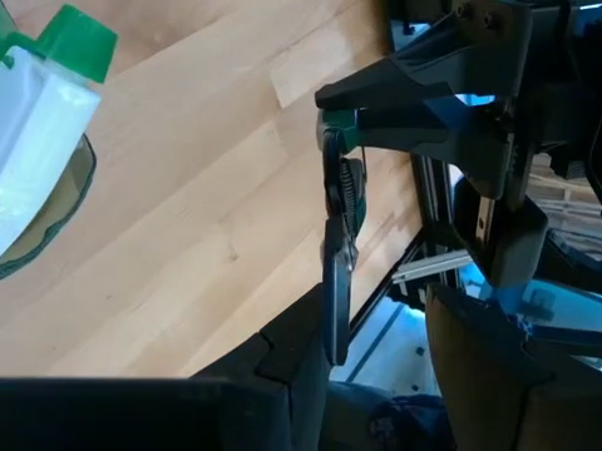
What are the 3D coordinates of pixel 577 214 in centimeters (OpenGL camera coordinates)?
(232.8, 9.1, -319.0)

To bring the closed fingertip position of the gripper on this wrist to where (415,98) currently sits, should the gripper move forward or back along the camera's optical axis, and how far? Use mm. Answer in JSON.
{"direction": "forward", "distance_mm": 52}

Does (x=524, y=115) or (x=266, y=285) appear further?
(x=266, y=285)

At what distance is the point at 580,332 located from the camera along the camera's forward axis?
66.9 cm

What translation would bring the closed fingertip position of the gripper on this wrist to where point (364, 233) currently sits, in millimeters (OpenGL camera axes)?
(67, 9, -446)

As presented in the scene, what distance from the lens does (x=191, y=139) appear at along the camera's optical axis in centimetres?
33.7

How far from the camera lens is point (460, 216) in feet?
0.750

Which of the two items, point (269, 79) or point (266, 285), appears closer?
point (269, 79)

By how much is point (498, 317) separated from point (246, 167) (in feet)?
1.070

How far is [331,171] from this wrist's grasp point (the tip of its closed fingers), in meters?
0.046

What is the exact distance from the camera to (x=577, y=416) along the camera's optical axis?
0.146ft

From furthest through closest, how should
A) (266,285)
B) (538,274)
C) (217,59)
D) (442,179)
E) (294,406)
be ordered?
1. (442,179)
2. (538,274)
3. (266,285)
4. (217,59)
5. (294,406)

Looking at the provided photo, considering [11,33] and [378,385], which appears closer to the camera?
[11,33]

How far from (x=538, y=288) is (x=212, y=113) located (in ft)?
9.865

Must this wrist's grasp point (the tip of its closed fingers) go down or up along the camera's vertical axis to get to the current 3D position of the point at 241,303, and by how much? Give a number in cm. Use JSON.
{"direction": "down", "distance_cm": 6.0}

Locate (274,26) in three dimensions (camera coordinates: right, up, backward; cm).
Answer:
(-2.3, 17.6, -36.4)

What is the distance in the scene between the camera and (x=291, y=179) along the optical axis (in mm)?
430

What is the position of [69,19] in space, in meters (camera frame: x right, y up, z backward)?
(-0.057, 0.051, -0.106)

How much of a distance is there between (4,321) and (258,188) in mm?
217

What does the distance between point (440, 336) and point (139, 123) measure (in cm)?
28.0

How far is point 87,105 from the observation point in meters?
0.112

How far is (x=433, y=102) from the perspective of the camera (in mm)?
175

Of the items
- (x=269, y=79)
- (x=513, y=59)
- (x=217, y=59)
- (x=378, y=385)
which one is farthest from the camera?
(x=378, y=385)

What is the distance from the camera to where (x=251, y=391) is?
0.043 meters

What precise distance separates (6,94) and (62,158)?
19 millimetres

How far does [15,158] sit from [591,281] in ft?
2.037

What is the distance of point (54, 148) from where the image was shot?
113 mm
